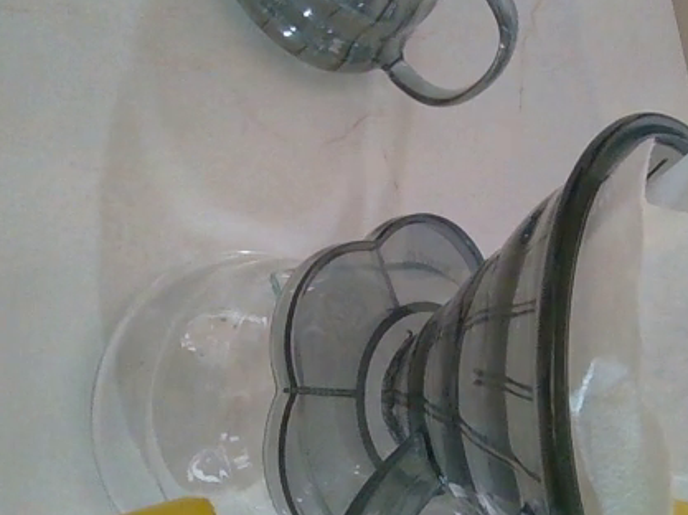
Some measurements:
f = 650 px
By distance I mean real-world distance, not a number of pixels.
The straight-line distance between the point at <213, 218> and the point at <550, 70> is 0.284 metres.
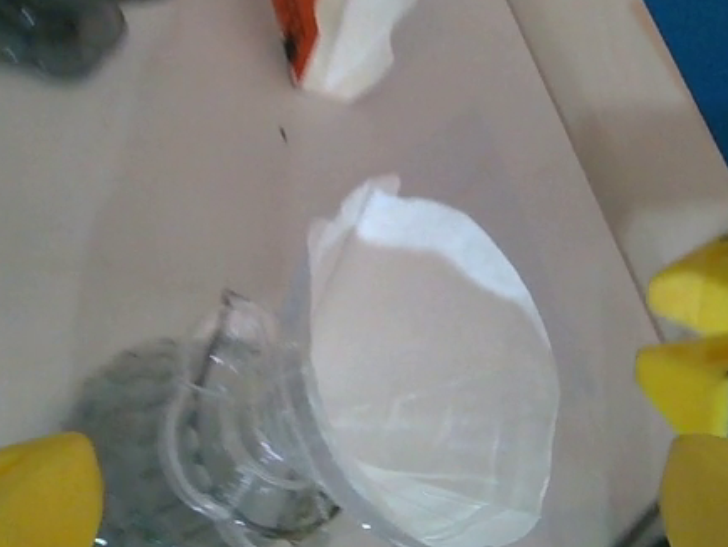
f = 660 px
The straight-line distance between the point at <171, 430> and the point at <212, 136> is 0.225 metres.
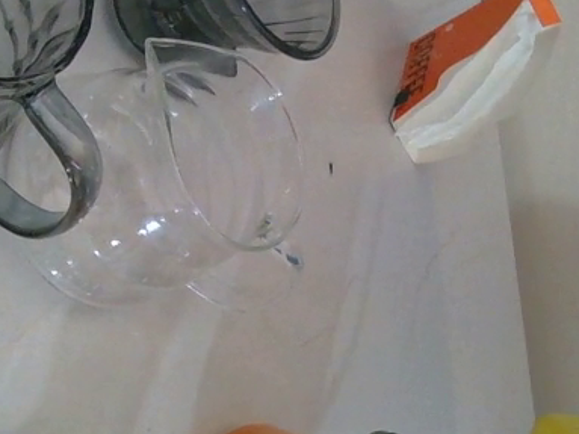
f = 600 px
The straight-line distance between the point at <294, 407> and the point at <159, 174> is 0.224 metres.
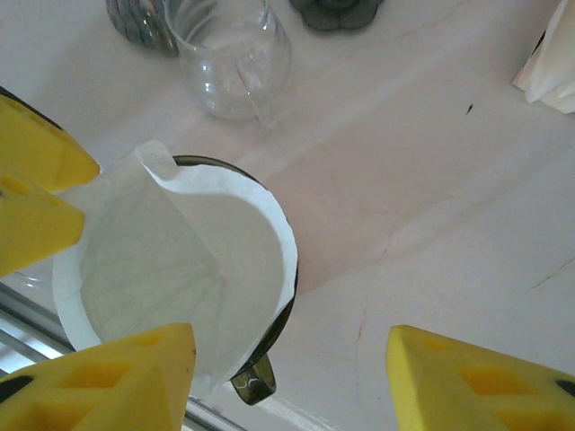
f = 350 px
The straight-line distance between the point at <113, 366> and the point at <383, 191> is 0.285 metres.
